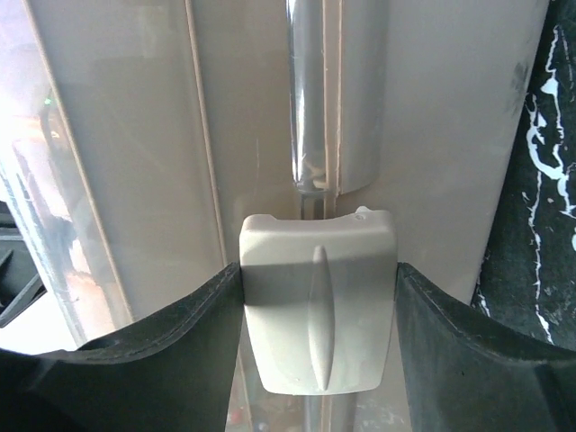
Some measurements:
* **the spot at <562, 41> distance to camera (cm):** 15.4
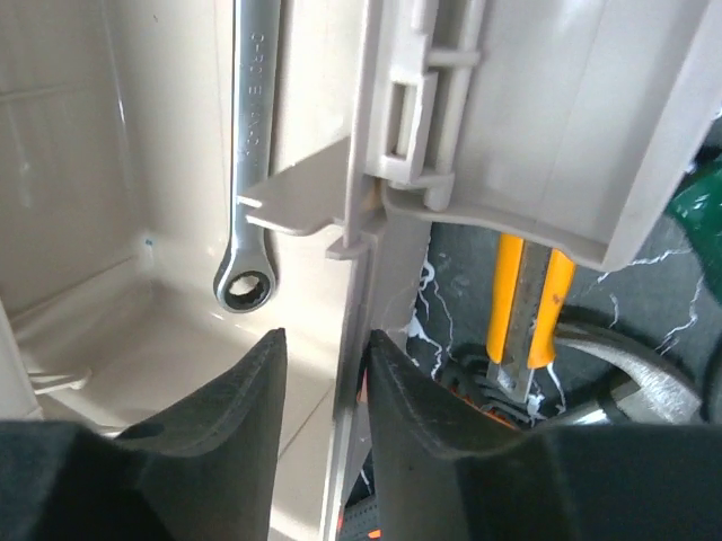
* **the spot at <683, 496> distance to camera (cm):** 3.1
